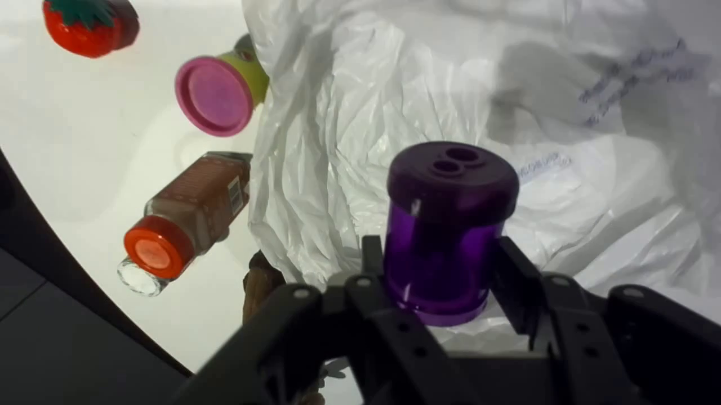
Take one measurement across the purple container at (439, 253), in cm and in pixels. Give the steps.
True size ≈ 3.7 cm
Opposite edges: (388, 220), (493, 246)
Size in pixels = √((493 − 388)² + (246 − 220)²) = 108 px
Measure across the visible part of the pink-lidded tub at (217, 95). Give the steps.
True size ≈ 4.8 cm
Opposite edges: (207, 56), (241, 130)
Size in pixels = √((241 − 207)² + (130 − 56)²) = 81 px
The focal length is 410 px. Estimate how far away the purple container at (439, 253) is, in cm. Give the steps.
Distance = focal length × true size / size in pixels = 410 × 3.7 / 108 = 14.0 cm
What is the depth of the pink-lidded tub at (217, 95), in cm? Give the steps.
Distance = focal length × true size / size in pixels = 410 × 4.8 / 81 = 24.3 cm
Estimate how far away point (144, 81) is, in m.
0.331
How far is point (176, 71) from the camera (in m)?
0.318
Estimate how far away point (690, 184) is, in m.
0.246
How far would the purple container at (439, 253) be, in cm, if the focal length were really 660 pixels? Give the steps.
Distance = focal length × true size / size in pixels = 660 × 3.7 / 108 = 22.6 cm
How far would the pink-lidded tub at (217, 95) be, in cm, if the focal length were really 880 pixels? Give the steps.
Distance = focal length × true size / size in pixels = 880 × 4.8 / 81 = 52.1 cm
